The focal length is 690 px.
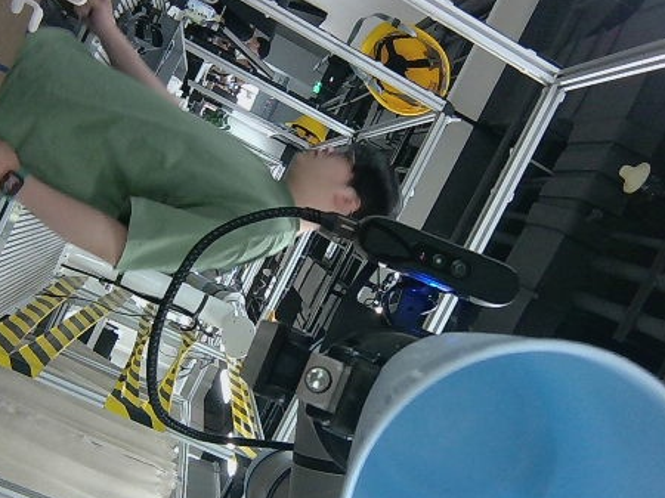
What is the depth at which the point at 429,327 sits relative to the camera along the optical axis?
37.8cm

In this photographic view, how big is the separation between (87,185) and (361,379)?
1212 mm

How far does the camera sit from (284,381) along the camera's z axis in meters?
0.27

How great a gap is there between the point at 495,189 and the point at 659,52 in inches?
16.81

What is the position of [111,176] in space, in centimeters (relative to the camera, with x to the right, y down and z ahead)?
(-43.5, -14.3, 134.0)

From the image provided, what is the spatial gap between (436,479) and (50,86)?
4.192 feet

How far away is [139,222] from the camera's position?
1.31 metres

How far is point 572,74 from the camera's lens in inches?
49.60

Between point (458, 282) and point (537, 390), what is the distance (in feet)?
0.51

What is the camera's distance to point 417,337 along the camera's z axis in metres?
0.35

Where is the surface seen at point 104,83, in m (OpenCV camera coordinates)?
(-0.457, -0.331, 1.369)

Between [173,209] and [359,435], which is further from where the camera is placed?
[173,209]

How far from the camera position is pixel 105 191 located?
52.86 inches

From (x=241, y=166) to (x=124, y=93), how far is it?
0.912 feet

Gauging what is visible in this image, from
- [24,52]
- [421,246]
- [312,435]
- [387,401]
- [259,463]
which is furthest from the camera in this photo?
[24,52]

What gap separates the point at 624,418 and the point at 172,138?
129.7 cm

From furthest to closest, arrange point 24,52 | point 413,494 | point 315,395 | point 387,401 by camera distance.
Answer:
point 24,52 → point 315,395 → point 413,494 → point 387,401

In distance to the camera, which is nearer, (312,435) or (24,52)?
(312,435)

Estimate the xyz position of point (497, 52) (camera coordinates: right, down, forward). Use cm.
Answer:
(30.3, -36.2, 129.8)

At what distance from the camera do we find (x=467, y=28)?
128.3cm

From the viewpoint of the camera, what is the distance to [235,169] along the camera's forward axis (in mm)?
1455

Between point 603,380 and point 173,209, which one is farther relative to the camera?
point 173,209

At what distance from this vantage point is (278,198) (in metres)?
1.53
